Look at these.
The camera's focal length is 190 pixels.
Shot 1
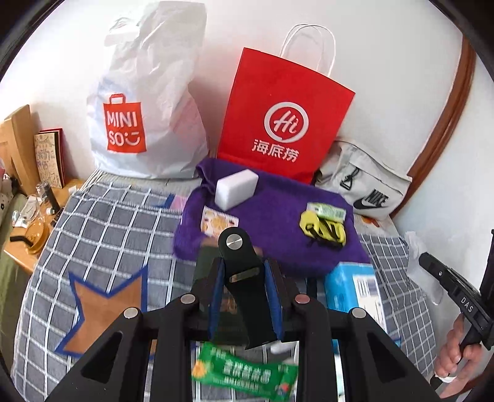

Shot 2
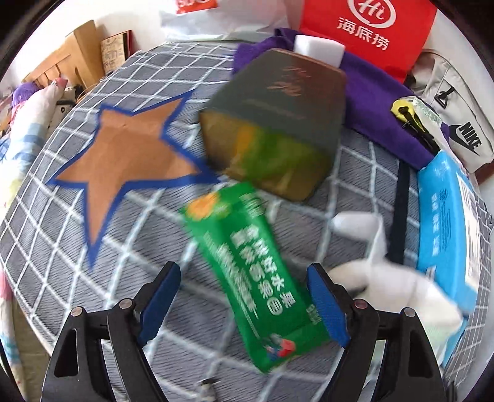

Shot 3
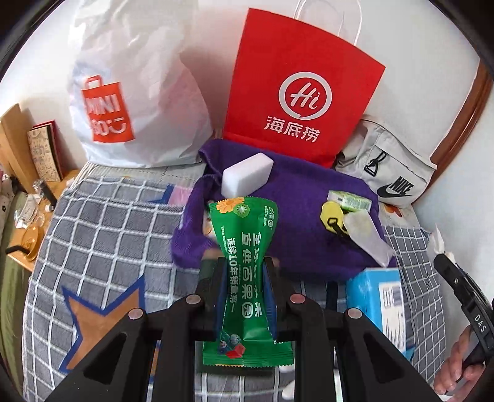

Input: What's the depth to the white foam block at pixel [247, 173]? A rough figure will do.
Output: 26 cm
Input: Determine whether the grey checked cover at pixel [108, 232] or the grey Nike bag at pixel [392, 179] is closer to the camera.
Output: the grey checked cover
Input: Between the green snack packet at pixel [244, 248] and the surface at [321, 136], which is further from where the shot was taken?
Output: the surface at [321, 136]
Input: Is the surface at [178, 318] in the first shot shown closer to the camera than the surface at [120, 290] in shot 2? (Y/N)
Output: Y
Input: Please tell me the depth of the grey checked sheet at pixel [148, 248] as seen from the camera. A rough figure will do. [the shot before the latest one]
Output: 12 cm
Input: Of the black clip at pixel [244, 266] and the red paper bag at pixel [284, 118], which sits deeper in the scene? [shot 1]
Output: the red paper bag
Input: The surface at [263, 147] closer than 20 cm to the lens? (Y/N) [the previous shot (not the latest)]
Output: Y
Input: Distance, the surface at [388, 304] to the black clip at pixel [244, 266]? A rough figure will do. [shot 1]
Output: 38 cm
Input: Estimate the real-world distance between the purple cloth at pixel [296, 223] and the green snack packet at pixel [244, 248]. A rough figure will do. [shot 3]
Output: 19 cm
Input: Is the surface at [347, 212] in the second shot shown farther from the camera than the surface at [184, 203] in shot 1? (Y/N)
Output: N
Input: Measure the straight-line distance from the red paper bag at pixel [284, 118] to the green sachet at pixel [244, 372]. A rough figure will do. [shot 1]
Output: 40 cm
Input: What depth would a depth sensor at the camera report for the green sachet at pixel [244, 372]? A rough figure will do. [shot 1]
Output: 17 cm
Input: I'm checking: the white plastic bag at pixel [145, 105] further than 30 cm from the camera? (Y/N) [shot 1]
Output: N
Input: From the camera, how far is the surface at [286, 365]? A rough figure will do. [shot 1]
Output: 18 cm
